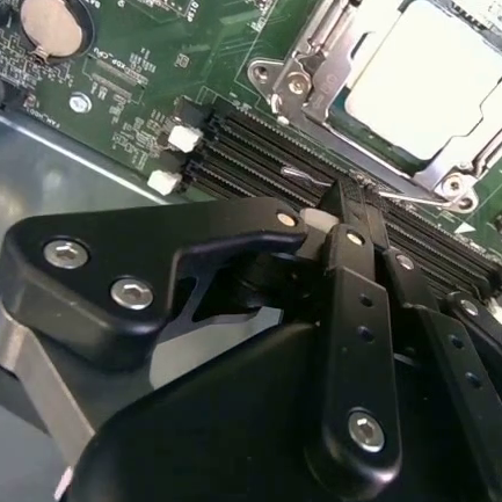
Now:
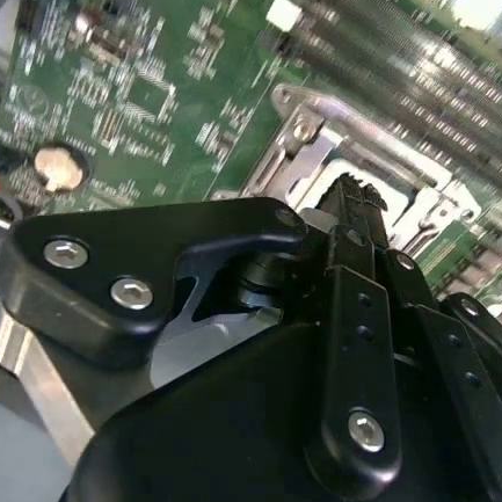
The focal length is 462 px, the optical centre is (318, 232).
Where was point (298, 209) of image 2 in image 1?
[362, 78]
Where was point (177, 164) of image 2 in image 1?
[207, 20]
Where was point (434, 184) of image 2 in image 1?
out of view
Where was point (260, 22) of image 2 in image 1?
out of view
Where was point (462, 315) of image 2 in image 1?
on the gripper
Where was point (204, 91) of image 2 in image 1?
out of view
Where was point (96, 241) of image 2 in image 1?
on the gripper
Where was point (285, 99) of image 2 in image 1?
out of view
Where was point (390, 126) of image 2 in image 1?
out of view
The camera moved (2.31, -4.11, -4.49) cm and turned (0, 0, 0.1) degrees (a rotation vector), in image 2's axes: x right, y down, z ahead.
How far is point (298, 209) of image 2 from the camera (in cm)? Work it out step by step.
Same point in image 1: (362, 78)
Lens distortion: small
With the camera's turn undone = (362, 78) rotated by (0, 0, -0.1) degrees = (362, 78)
Shift in y = 78 - 209 = -131 px
Pixels from centre = 78 - 232 = -154 px
Depth = (focal length · move down - pixels from centre · move ahead) / shift = (462 · (-4.11) - (-154) · (-4.49)) / (-131) = (-1898.82 - 691.46) / (-131) = -2590.28 / (-131) = 19.8 cm
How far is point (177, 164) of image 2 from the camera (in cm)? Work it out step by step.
Same point in image 1: (207, 20)
Lens distortion: small
With the camera's turn undone = (207, 20) rotated by (0, 0, -0.1) degrees = (207, 20)
Shift in y = 20 - 164 = -144 px
Pixels from centre = 20 - 232 = -212 px
Depth = (focal length · move down - pixels from centre · move ahead) / shift = (462 · (-4.11) - (-212) · (-4.49)) / (-144) = (-1898.82 - 951.88) / (-144) = -2850.7 / (-144) = 19.8 cm
